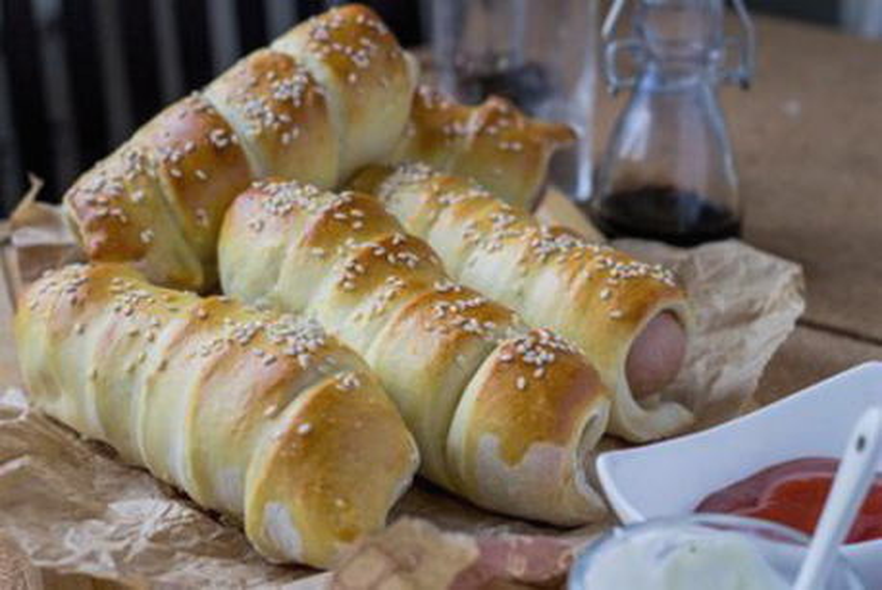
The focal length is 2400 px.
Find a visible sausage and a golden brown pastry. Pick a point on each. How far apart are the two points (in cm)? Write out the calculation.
Visible sausage: at (655, 355), depth ≈ 62.3 cm
Golden brown pastry: at (220, 403), depth ≈ 58.0 cm
Offset across the image ≈ 10.9 cm
Depth offset = 62.3 − 58.0 = 4.3 cm
Distance = √(offset across the image² + depth offset²) = √(10.9² + 4.3²) = 11.7 cm
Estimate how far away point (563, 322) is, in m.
0.624
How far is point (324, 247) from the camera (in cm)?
63.6
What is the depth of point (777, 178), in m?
0.806
